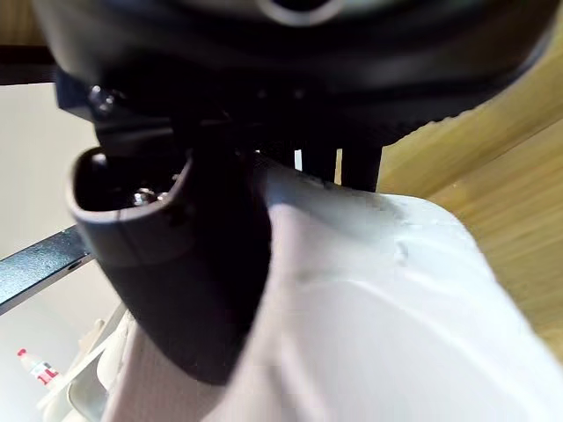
Given the spot at column 506, row 358 and the spot at column 522, row 283, the farther one from the lens is the spot at column 522, row 283.
The distance between the lens and the spot at column 539, row 242 is four inches.
The z-distance from the camera to the spot at column 120, row 403 is two inches.
A straight line from the spot at column 421, row 271 to the spot at column 539, row 242 would be three inches long.
The camera sees the spot at column 412, row 260 at a depth of three inches.
The segment joining the spot at column 182, row 379 and the spot at column 506, row 358 has a length of three inches.
